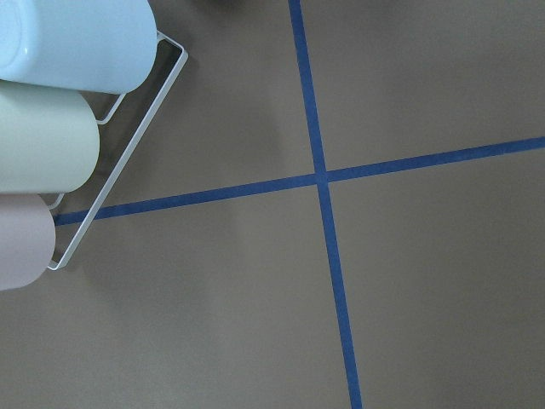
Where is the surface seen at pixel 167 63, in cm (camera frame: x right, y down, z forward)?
(-9.2, -12.5, 34.5)

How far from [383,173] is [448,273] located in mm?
106

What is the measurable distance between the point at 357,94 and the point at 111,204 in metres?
0.24

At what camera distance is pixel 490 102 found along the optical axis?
341 mm

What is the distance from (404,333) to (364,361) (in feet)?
0.14

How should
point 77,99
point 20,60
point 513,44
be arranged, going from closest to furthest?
point 20,60
point 77,99
point 513,44

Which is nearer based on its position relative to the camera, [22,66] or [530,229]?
[22,66]

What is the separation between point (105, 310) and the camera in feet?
1.19

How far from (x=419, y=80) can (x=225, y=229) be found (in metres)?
0.21

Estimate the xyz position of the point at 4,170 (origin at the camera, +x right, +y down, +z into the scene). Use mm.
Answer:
(-150, -20, 221)

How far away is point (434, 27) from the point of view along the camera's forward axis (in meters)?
0.34

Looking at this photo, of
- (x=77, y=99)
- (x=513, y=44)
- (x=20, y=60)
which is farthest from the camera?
(x=513, y=44)

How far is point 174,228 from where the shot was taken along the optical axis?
35.7cm

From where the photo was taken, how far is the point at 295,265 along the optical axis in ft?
1.17

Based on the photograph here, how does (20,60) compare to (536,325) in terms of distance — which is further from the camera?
(536,325)

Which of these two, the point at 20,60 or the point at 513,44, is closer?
the point at 20,60

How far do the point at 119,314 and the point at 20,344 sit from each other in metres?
0.10

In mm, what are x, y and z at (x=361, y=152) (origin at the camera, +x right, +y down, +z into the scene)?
(78, -48, 347)

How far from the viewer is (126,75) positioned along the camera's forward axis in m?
0.25

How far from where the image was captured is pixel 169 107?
0.35 m

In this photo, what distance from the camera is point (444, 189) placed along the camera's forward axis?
347 mm

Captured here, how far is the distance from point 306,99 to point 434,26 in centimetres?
12.5

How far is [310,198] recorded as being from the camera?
1.153 ft
